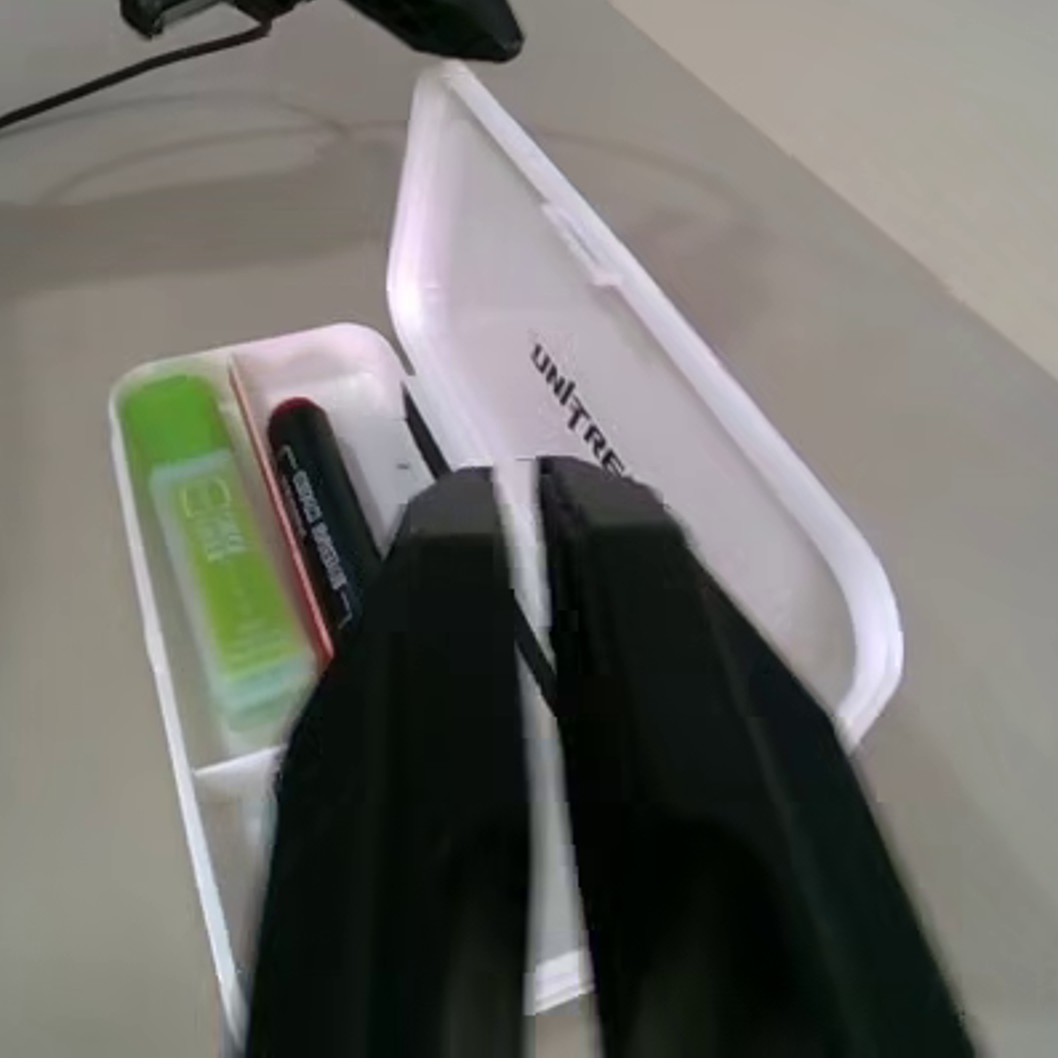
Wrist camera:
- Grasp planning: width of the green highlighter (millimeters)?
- 22 mm
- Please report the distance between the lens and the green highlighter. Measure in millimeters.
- 247 mm
